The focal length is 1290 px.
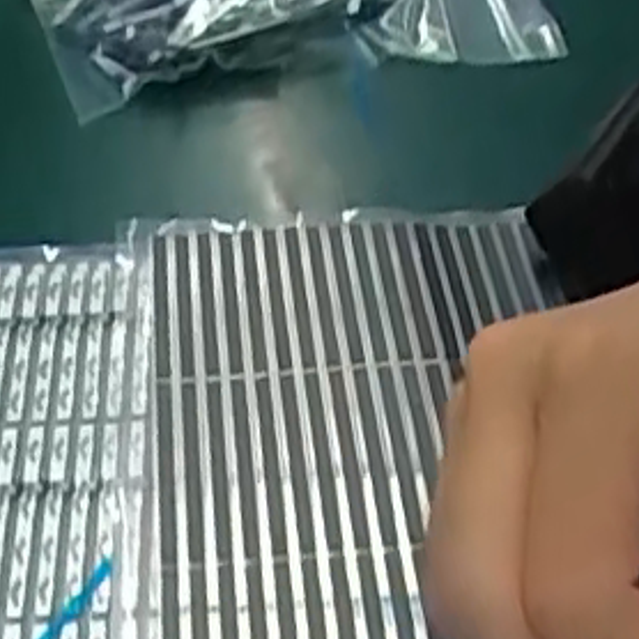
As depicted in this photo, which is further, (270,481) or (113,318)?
(113,318)

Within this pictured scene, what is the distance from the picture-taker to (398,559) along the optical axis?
0.297 metres

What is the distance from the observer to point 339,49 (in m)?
0.471

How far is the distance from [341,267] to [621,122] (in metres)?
0.089

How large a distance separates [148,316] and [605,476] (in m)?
0.169

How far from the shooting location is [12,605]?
0.290 m

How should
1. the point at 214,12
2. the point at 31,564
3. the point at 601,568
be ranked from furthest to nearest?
the point at 214,12, the point at 31,564, the point at 601,568

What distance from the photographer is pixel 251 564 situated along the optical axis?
0.297 meters

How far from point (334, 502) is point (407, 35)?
21.9 centimetres

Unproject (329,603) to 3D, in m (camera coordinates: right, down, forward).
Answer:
(0.002, 0.065, 0.289)

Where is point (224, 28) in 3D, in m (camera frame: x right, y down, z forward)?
(-0.033, -0.099, 0.459)

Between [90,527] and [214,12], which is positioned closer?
[90,527]

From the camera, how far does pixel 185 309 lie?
365mm

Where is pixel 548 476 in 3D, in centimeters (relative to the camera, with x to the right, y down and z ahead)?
(4.2, 2.9, 23.7)

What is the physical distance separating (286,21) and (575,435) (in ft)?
0.887

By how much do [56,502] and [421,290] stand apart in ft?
0.406

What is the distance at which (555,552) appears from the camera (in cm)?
23.3

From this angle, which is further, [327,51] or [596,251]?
[327,51]

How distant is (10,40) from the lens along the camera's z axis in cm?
56.3

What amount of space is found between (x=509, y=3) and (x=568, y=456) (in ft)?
0.969

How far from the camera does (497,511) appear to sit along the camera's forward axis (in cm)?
24.1

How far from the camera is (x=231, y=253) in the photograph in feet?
1.260

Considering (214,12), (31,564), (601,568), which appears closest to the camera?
(601,568)
